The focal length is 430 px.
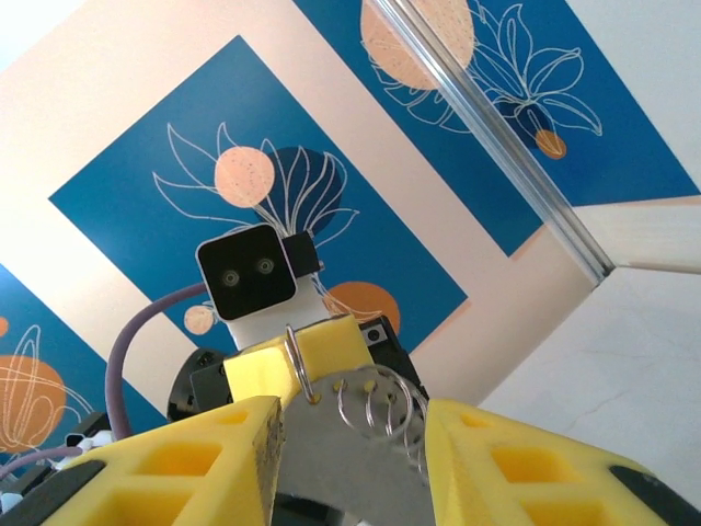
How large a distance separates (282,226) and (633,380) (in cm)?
56.7

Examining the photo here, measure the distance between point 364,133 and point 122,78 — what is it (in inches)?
16.00

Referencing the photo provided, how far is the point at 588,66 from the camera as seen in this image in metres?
0.54

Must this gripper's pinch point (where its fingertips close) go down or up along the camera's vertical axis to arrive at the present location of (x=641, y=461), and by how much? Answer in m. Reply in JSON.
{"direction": "down", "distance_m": 0.185}

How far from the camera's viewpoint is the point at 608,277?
2.536 feet

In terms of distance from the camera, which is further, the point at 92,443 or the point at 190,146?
the point at 190,146

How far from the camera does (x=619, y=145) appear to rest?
59.3 centimetres

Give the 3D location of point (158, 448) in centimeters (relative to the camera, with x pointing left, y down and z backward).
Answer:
(3.1, 3.0, -7.0)

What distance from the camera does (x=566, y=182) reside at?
0.75 meters

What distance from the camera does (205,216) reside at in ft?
2.37

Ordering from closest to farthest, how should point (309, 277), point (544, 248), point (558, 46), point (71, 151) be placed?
point (309, 277), point (558, 46), point (71, 151), point (544, 248)

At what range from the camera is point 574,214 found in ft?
2.62

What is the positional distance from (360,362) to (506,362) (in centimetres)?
76.1

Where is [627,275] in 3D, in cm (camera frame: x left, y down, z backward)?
(-48.2, 2.2, -73.7)

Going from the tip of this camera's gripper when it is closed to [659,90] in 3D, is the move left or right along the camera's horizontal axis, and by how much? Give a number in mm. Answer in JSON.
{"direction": "right", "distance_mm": 355}

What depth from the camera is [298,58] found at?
2.407 feet

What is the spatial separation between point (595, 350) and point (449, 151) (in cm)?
40.9

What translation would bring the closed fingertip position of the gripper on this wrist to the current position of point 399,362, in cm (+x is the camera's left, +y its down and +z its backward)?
(-2.3, 1.4, -11.1)

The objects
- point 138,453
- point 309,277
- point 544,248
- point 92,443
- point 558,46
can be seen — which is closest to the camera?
point 138,453

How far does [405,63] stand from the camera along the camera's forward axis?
0.76 meters

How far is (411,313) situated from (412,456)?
2.209 ft

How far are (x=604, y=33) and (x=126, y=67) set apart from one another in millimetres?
686

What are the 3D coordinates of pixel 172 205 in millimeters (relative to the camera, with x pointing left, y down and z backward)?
(292, -96, -714)

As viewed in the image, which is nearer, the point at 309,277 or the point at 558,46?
the point at 309,277

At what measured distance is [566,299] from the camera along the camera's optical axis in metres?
0.84

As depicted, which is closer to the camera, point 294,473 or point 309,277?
point 294,473

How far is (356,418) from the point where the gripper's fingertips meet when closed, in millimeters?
35
